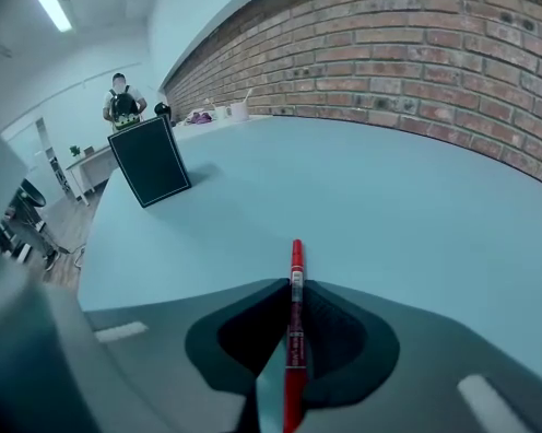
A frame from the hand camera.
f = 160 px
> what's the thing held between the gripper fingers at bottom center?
It's a red marker pen.
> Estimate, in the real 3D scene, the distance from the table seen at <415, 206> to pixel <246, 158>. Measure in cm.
About 22.0 cm.
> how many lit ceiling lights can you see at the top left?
There is one lit ceiling light.
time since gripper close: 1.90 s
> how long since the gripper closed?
1.90 s
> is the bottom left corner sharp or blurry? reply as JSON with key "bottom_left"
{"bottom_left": "blurry"}
